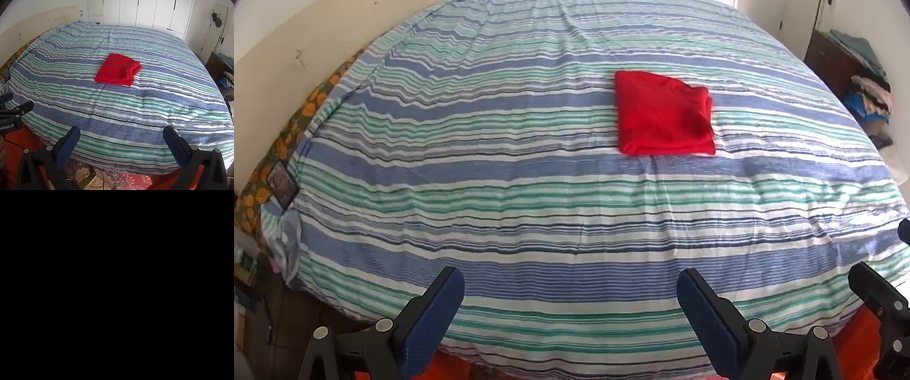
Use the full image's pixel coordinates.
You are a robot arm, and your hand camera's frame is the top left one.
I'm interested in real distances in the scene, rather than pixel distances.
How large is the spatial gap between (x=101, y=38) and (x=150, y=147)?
1.02 meters

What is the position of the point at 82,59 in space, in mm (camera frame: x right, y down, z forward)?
(-235, -248, 617)

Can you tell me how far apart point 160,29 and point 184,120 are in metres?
2.19

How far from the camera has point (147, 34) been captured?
1082 mm

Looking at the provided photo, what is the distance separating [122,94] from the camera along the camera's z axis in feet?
1.37

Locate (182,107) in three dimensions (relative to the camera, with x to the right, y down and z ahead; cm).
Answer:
(30.3, 5.5, 37.9)

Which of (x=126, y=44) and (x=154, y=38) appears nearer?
(x=126, y=44)

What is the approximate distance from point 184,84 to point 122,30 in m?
1.13

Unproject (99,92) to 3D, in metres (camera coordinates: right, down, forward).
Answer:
(-0.075, -0.012, 0.425)

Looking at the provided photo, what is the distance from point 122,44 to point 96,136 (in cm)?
77.5

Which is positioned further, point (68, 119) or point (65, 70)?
point (65, 70)

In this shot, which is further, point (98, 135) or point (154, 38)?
point (154, 38)

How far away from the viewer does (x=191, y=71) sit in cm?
57.0

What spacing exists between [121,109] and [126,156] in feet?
0.58

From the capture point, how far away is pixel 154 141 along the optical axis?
284mm

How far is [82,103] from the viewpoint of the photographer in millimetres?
385

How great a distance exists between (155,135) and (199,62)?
95.5cm

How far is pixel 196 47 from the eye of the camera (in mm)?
1782

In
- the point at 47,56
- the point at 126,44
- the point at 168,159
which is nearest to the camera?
the point at 168,159

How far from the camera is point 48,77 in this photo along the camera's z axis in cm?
49.9

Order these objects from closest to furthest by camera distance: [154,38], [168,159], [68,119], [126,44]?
[168,159] < [68,119] < [126,44] < [154,38]

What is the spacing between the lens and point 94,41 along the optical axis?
2.741 feet

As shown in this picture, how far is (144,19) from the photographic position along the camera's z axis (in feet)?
5.22
